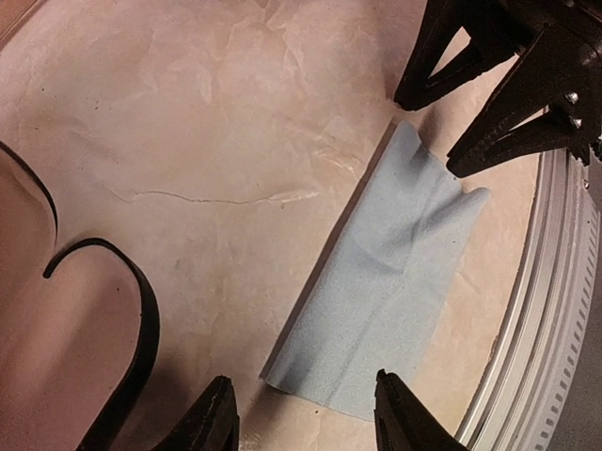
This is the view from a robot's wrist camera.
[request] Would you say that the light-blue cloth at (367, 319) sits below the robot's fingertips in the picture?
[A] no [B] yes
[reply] A
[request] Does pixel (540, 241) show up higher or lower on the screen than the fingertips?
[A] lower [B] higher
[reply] B
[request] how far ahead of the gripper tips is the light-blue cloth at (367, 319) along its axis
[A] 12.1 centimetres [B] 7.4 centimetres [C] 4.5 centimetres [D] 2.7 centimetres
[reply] C
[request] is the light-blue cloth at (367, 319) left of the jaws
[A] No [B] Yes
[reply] A
